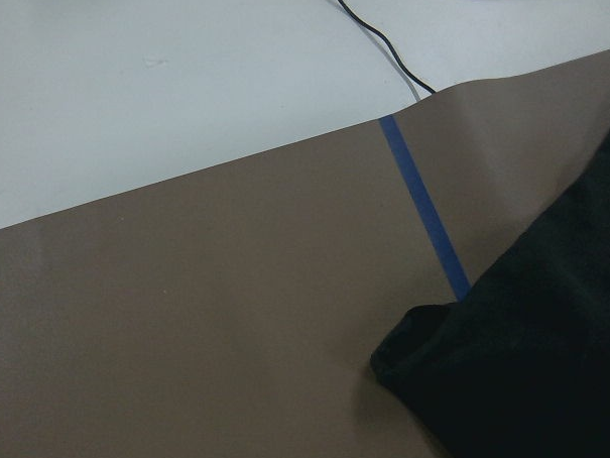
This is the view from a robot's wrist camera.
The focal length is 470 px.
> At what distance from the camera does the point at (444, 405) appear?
~9.5in
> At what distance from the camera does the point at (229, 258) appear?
~11.1in
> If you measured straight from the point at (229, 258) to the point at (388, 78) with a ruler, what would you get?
~10.5in
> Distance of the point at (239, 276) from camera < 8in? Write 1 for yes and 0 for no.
0
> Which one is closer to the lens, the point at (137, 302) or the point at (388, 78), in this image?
The point at (137, 302)
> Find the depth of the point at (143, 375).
~10.3in
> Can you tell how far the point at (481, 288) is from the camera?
~10.2in
